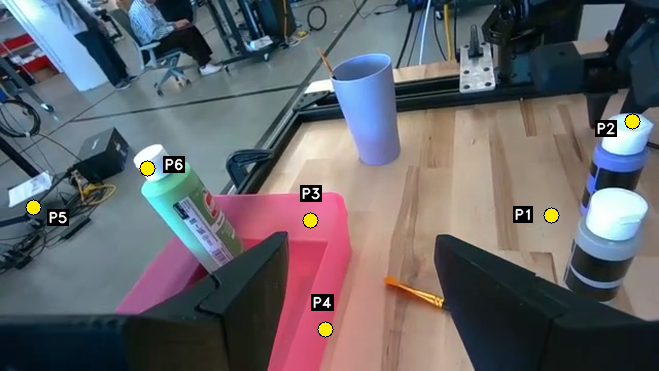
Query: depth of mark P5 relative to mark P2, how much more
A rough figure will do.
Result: From the camera, mark P5 is more distant than mark P2 by 2236 mm.
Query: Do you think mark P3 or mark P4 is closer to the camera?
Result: Checking mark P3 against mark P4, the one with less depth is mark P4.
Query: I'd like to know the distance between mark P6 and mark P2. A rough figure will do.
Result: The distance from mark P6 to mark P2 is 393 mm.
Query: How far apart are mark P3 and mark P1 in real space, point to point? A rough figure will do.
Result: Mark P3 and mark P1 sit about 244 mm from each other.
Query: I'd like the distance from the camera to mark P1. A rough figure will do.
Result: Mark P1 lies at roughly 326 mm from the camera.
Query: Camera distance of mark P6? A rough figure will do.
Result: Along the camera's viewing axis, mark P6 is 290 mm out.
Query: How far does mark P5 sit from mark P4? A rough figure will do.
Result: Taking depth into account, mark P4 and mark P5 are 3146 mm apart.
